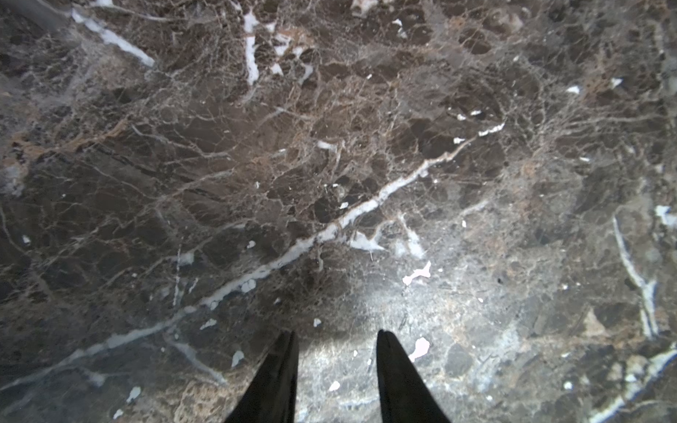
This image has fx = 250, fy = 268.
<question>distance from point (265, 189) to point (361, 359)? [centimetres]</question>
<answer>That's roughly 10 centimeters.</answer>
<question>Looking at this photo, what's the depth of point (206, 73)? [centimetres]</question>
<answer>I'd estimate 13 centimeters.</answer>
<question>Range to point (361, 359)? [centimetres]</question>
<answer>It's about 14 centimeters away.</answer>
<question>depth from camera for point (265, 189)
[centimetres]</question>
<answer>That's 14 centimeters.</answer>
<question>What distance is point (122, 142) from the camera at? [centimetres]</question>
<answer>Around 13 centimeters.</answer>
